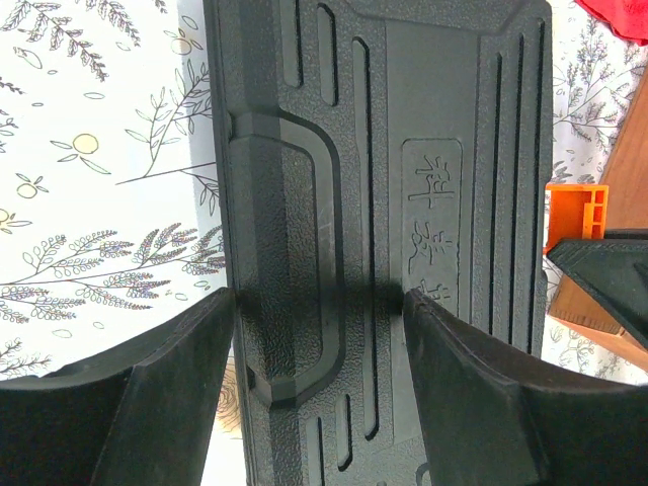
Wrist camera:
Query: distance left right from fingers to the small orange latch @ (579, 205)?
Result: 5.1 in to the right.
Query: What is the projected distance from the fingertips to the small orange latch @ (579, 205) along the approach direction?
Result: 2.3 in.
